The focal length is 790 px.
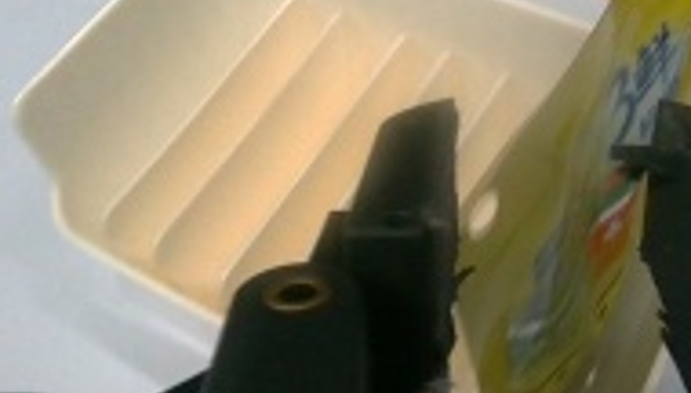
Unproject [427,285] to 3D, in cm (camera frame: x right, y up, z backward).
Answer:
(0.8, -0.9, -7.7)

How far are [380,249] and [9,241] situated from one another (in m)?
0.340

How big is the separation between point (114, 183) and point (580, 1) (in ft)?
0.804

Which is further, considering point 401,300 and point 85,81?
point 85,81

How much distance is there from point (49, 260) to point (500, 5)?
0.226m

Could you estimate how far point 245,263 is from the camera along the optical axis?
30.2cm

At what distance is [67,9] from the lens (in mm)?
458

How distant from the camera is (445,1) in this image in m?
0.303

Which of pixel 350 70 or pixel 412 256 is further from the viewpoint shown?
pixel 350 70

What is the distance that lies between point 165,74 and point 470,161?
0.132 metres

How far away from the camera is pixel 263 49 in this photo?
0.340 meters

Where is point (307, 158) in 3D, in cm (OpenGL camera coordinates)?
(-1.4, 1.6, -32.2)

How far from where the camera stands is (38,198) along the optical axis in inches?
15.41

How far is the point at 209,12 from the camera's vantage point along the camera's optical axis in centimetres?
34.7

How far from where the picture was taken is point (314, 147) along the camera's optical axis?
324 millimetres

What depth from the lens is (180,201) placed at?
32.2 centimetres

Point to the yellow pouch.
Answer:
[598,191]

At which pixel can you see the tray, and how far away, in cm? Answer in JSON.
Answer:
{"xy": [180, 63], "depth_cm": 34.4}

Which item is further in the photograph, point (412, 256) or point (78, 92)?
point (78, 92)
